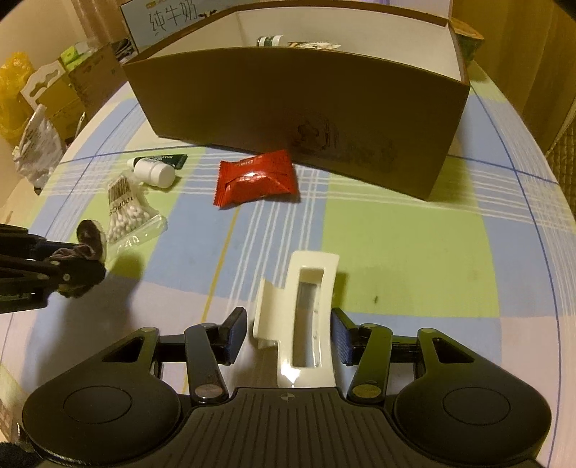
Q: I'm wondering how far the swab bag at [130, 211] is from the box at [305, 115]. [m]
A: 0.184 meters
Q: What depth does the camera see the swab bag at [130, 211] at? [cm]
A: 22.8 centimeters
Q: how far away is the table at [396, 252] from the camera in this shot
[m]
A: 0.198 meters
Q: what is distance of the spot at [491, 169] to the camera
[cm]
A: 22.7 centimeters
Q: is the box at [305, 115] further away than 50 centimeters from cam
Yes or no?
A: no
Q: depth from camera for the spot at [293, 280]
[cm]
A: 14.9 centimeters
